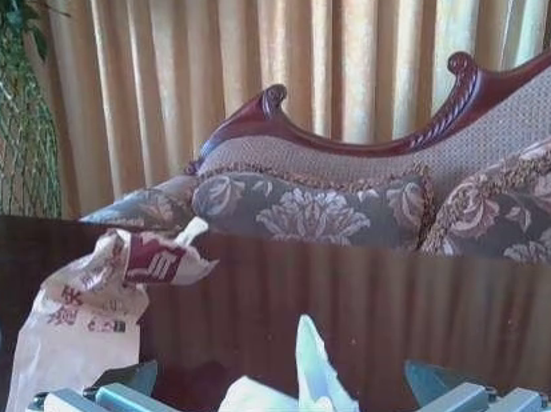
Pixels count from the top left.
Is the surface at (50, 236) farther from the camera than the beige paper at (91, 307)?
Yes

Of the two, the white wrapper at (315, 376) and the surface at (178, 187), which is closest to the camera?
Looks like the white wrapper at (315, 376).

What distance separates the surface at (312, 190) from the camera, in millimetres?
It's 1523 millimetres away.

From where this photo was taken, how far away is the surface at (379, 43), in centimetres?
Close to 209.9 centimetres.

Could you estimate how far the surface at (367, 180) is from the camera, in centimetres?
It's 152.1 centimetres away.

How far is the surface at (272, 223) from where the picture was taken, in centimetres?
Somewhere near 150.2 centimetres.

